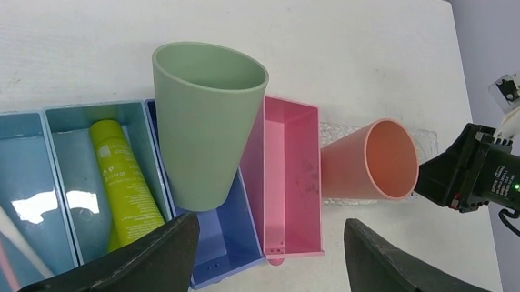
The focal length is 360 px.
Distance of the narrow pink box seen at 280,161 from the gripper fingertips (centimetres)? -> 30.1
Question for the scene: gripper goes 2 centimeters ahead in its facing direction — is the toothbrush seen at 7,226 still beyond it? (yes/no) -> yes
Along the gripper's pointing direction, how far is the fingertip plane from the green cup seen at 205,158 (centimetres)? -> 10.9
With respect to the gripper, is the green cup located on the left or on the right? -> left
